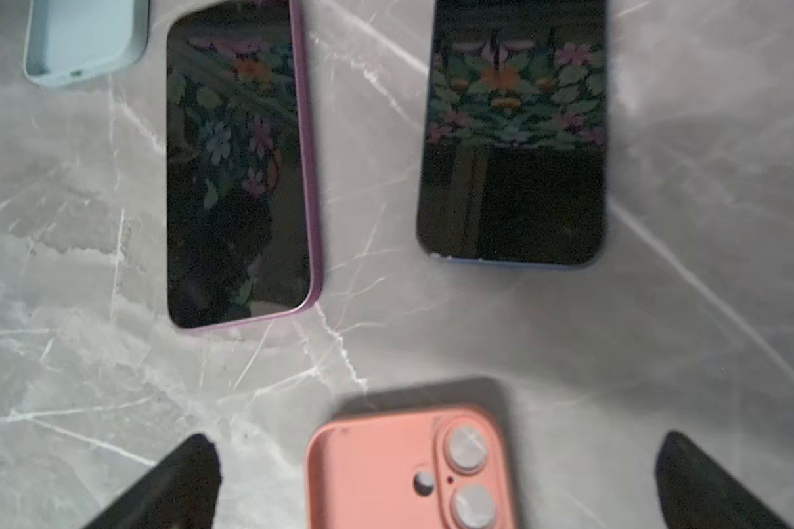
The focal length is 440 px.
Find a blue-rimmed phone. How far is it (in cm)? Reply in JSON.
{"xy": [516, 75], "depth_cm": 17.4}
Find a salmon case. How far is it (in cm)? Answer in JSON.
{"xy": [414, 520], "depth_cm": 15.4}
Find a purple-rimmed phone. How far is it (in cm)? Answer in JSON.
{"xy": [241, 157], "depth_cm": 20.1}
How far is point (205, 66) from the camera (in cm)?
21.5
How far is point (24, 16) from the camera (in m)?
0.270
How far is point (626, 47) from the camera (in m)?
0.176
